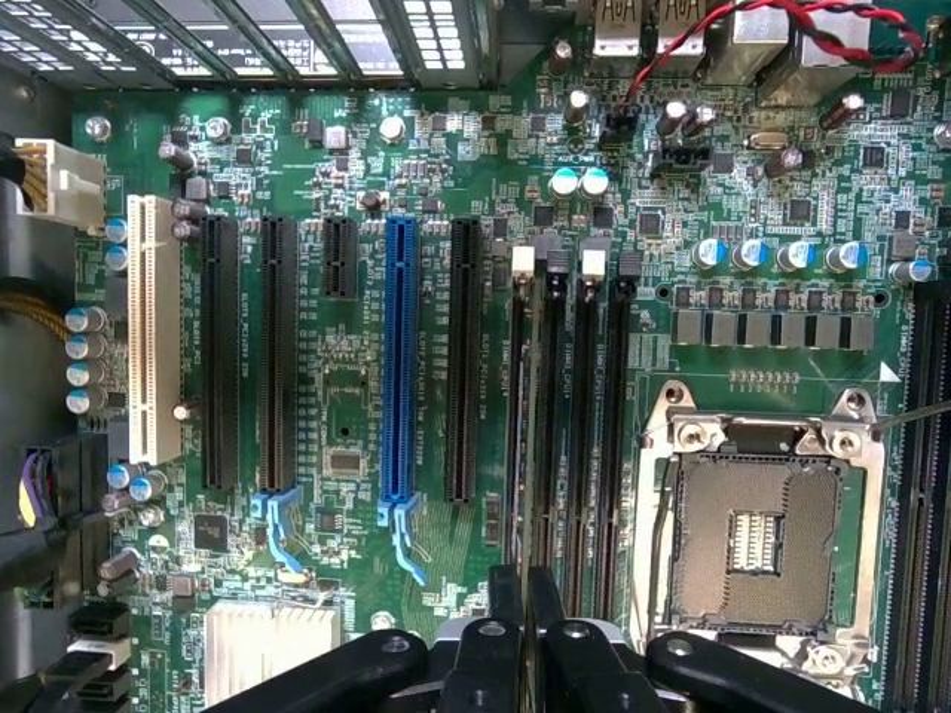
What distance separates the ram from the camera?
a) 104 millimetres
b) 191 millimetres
b) 191 millimetres
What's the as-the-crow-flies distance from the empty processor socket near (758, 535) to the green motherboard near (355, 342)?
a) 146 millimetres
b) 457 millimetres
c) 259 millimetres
a) 146 millimetres
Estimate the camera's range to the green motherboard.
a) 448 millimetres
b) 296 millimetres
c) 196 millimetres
c) 196 millimetres
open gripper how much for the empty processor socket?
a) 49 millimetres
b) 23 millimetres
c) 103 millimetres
a) 49 millimetres
